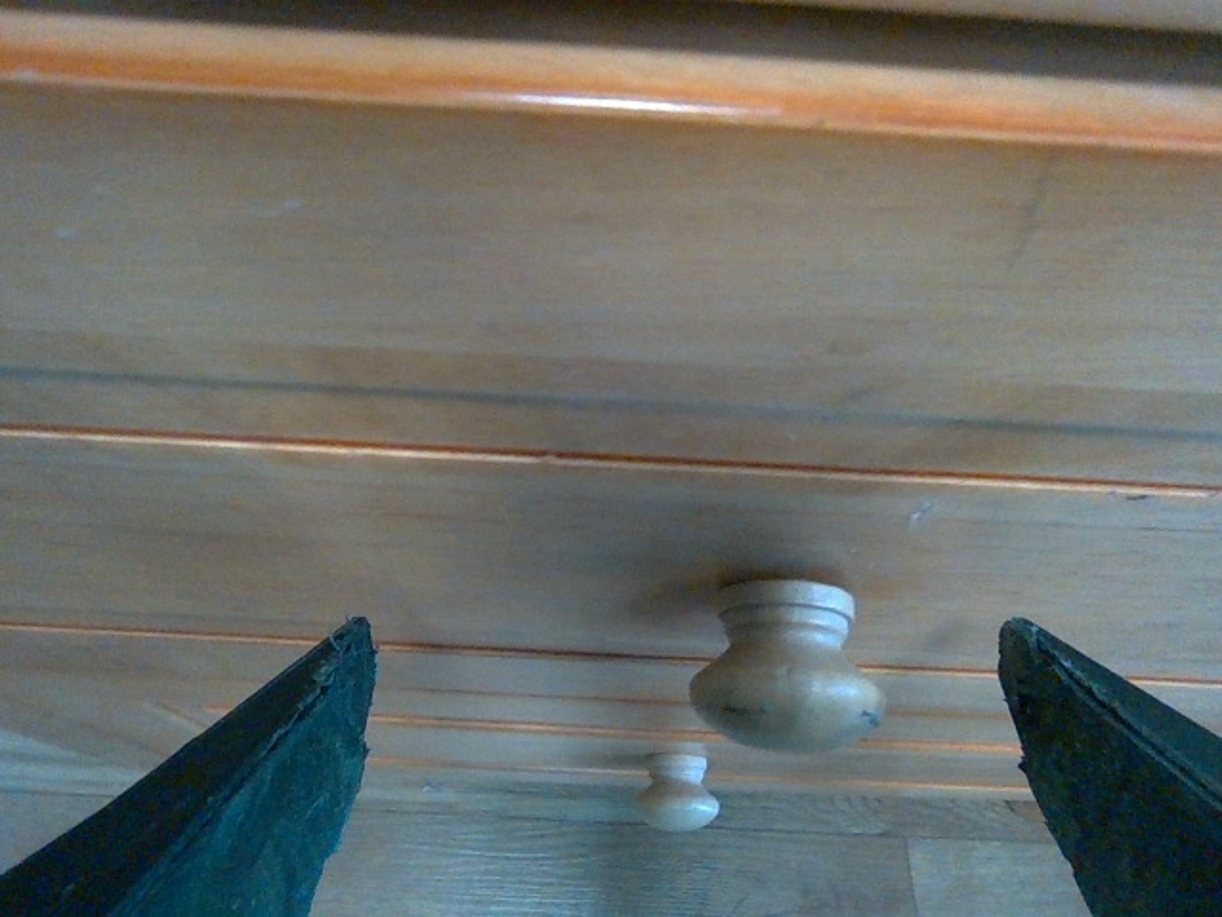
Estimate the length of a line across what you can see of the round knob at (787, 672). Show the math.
True size ≈ 2.2 cm
Endpoints: (787, 579), (787, 751)
Size in pixels = 751 - 579 = 172 px
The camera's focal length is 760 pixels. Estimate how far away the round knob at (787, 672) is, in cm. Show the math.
Depth = focal length × true size / size in pixels = 760 × 2.2 / 172 = 9.7 cm
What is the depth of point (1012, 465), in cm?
7.5
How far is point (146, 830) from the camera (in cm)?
6.4
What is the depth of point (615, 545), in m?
0.095
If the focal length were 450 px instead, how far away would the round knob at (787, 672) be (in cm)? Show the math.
Depth = focal length × true size / size in pixels = 450 × 2.2 / 172 = 5.8 cm
